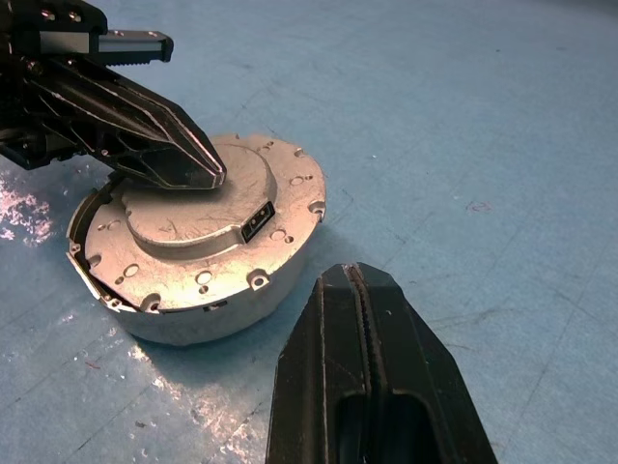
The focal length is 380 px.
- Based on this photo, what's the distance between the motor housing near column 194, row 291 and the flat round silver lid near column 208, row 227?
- Roughly 21 millimeters.
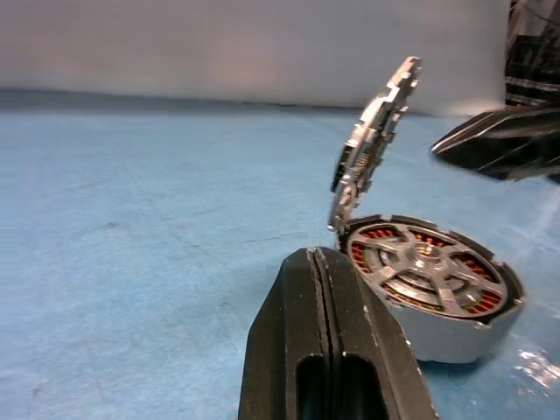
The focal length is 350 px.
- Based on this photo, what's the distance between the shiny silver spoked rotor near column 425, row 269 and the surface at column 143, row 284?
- Roughly 143 millimeters.
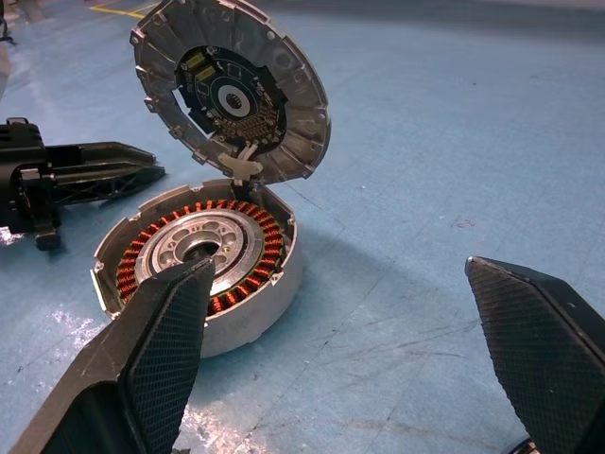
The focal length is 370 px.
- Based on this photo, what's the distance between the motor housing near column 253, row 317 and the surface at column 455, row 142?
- Roughly 198 millimeters.
